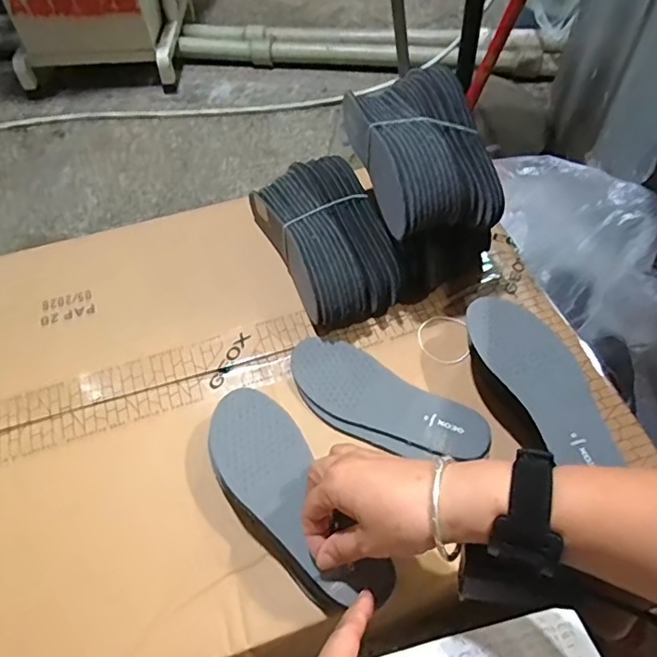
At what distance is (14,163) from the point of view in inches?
51.52

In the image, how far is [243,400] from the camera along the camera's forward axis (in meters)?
0.455

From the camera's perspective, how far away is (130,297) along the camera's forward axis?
590 mm

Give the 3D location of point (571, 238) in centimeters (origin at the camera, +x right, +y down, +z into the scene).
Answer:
(34.8, -13.0, 76.6)

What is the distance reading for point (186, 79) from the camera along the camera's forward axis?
1.499 meters

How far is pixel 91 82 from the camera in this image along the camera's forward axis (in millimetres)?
1460

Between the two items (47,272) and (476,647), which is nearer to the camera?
(476,647)

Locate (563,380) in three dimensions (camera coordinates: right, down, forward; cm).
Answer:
(19.5, 4.3, 44.4)

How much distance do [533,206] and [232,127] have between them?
32.92 inches

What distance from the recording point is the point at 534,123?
119.6 centimetres

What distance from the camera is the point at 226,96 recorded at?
1457mm

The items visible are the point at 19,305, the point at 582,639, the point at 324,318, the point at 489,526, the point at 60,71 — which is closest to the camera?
the point at 489,526

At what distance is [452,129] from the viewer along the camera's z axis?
51.5 cm

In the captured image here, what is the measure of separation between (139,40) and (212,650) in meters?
1.428

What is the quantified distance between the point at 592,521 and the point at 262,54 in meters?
1.550

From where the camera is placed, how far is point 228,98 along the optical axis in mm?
1455

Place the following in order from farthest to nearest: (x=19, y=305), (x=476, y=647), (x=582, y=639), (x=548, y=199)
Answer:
(x=548, y=199), (x=19, y=305), (x=582, y=639), (x=476, y=647)

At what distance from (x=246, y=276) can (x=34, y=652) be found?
389 mm

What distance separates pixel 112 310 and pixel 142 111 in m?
1.019

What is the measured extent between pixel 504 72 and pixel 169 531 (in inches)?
57.57

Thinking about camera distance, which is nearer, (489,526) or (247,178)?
(489,526)

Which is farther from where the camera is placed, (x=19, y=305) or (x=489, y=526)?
(x=19, y=305)

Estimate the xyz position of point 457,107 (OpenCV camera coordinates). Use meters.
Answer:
(0.126, -0.216, 0.522)
